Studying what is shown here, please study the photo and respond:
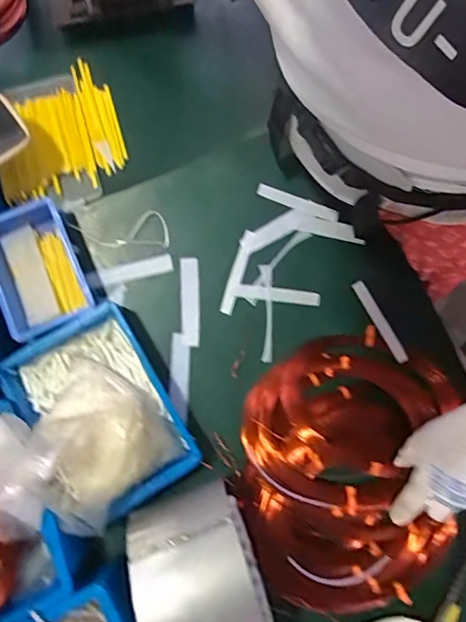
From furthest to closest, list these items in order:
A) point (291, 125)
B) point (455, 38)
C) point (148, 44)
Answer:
point (148, 44) > point (291, 125) > point (455, 38)

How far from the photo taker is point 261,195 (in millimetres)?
614

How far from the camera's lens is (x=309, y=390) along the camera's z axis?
2.019 ft

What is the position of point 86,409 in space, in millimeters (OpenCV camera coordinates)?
(-143, 92, 481)

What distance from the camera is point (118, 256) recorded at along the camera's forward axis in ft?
1.97

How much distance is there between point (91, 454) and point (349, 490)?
0.942 ft

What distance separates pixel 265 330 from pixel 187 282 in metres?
0.12

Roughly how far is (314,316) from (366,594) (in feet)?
1.01

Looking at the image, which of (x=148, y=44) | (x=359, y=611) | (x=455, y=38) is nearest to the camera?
(x=455, y=38)

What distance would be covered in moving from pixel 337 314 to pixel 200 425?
218 millimetres

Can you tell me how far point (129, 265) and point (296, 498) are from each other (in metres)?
0.34

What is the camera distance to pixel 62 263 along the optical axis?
58.8 cm

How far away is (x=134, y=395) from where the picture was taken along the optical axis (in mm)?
512

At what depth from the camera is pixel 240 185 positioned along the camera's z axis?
0.62 m

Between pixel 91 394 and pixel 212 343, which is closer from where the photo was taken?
pixel 91 394

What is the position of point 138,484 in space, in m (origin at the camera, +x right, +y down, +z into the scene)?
(-0.100, 0.178, 0.533)

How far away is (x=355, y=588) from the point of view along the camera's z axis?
22.80 inches

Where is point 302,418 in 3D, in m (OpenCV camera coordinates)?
(0.081, 0.122, 0.584)

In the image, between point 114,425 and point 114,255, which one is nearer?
point 114,425

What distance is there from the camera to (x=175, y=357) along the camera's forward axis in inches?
23.82

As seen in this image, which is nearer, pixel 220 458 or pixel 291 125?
pixel 291 125

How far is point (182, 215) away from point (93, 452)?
298 mm

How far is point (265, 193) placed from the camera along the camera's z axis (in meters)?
0.61
